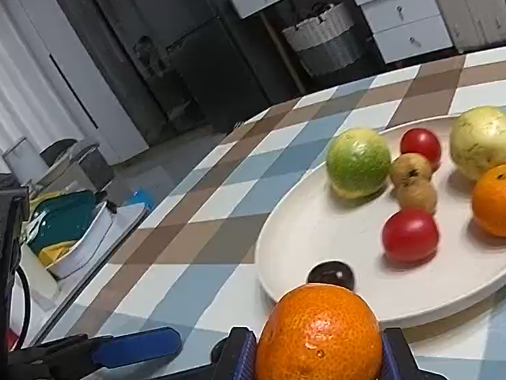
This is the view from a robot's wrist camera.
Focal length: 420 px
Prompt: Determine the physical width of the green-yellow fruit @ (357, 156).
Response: From the image, the width of the green-yellow fruit @ (357, 156) is estimated at 1.8 inches.

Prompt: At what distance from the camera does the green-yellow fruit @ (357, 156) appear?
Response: The green-yellow fruit @ (357, 156) has a depth from the camera of 11.0 inches.

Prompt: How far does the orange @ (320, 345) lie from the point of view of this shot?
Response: The camera is separated from the orange @ (320, 345) by 4.2 inches.

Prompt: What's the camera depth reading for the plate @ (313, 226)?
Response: Along the camera's viewing axis, the plate @ (313, 226) is 12.0 inches out.

